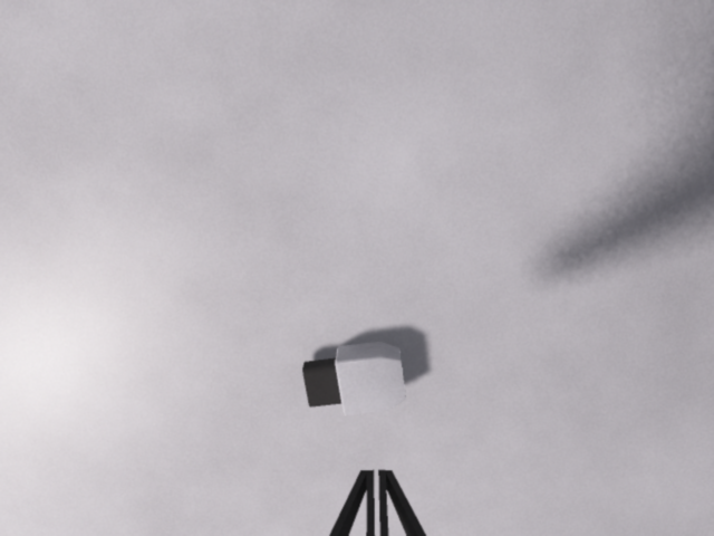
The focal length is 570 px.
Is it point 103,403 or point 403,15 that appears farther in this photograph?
point 103,403

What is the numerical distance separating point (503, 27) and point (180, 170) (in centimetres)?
10.2

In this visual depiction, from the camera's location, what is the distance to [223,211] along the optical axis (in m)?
0.174

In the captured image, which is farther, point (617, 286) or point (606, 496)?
point (606, 496)

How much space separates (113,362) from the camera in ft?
0.621

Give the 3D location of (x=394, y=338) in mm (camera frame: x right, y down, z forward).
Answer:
(12, 23, 184)

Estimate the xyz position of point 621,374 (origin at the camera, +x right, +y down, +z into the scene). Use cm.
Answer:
(8.6, 3.5, 18.4)

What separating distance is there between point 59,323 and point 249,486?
8.5 centimetres

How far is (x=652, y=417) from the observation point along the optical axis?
0.618 ft

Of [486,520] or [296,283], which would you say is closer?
[296,283]

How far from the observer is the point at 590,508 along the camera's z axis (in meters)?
0.199

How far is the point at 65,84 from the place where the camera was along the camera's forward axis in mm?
165

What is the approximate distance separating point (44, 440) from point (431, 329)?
14.0 cm

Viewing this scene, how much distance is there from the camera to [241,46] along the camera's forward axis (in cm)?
16.1

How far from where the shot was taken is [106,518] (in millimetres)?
207

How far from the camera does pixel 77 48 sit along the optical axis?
162 millimetres

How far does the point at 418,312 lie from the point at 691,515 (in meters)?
0.122
